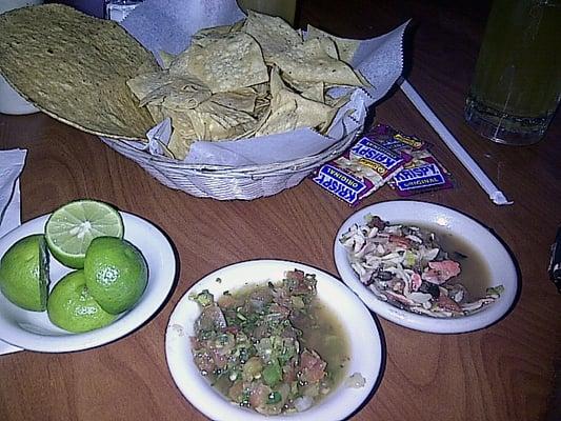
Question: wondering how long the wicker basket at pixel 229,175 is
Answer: 198 mm.

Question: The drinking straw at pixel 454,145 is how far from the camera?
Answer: 928 mm.

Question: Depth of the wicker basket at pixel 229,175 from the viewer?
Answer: 765 mm.

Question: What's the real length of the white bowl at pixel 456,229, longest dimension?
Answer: 146 mm.

